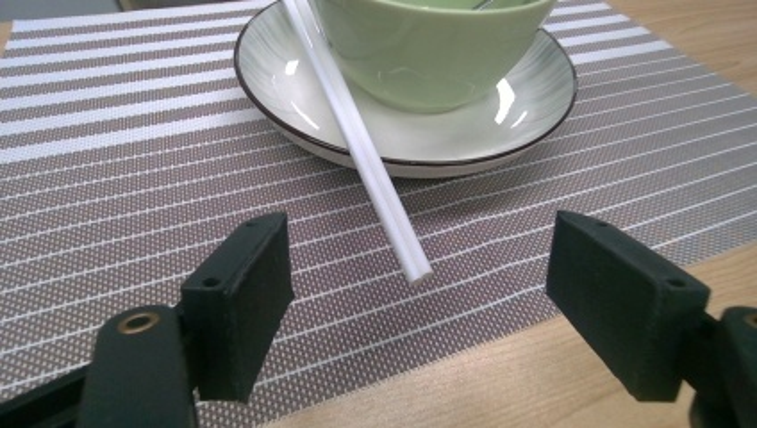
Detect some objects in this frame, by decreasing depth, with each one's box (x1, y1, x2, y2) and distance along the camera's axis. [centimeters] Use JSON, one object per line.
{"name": "white plate", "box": [234, 2, 577, 178], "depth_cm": 21.5}
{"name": "striped woven placemat", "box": [0, 0, 757, 426], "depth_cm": 19.7}
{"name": "light green bowl", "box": [312, 0, 555, 112], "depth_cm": 16.5}
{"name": "white plastic stick", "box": [284, 0, 432, 284], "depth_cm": 13.4}

